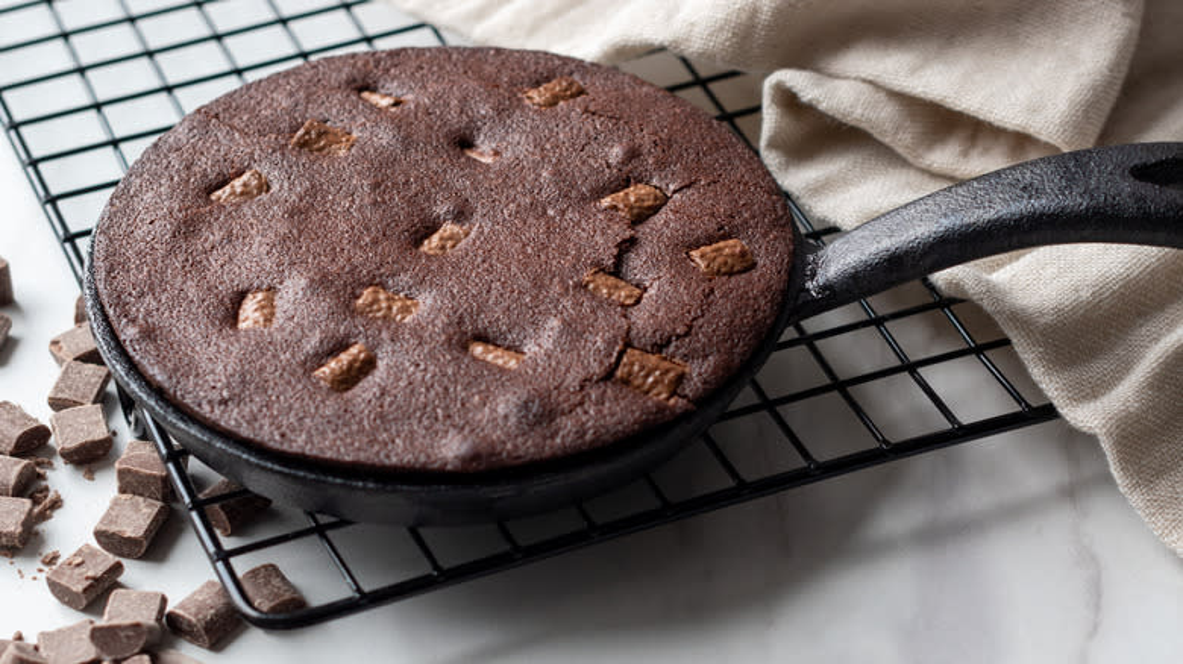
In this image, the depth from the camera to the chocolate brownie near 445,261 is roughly 46.3 cm.
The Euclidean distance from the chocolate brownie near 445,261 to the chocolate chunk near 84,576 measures 10.7 cm.
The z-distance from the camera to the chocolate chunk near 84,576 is 45.3 cm.
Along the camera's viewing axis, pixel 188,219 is 46.8 cm out.
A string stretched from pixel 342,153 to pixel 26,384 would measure 9.9 cm.
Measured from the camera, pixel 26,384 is 50.7 cm away.
